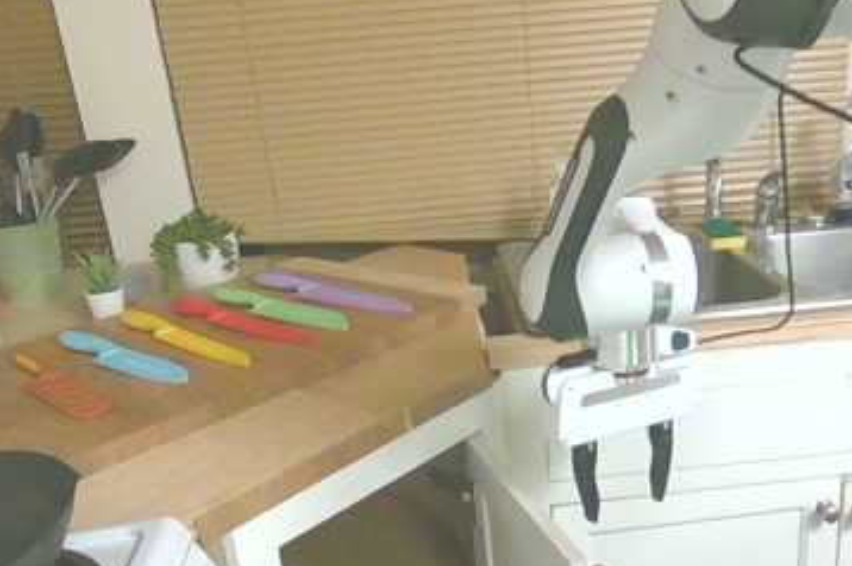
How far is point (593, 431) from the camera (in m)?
1.006
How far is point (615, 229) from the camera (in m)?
0.952
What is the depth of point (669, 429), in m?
1.071
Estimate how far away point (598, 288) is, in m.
0.862
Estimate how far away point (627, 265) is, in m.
0.871
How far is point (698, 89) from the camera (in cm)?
69.5
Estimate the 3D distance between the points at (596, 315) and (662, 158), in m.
0.179
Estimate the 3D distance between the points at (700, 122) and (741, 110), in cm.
3.1
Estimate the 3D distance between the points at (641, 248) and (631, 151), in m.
0.153
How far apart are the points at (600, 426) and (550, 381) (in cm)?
7.8
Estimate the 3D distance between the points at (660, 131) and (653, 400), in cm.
38.4
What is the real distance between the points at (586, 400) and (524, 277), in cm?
17.5
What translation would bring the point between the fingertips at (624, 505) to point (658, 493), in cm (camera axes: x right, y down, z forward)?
4.0, -1.2, 1.0
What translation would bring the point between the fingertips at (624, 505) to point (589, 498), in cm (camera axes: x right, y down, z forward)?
-4.3, -1.2, -3.1
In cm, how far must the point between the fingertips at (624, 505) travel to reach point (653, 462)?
5.9
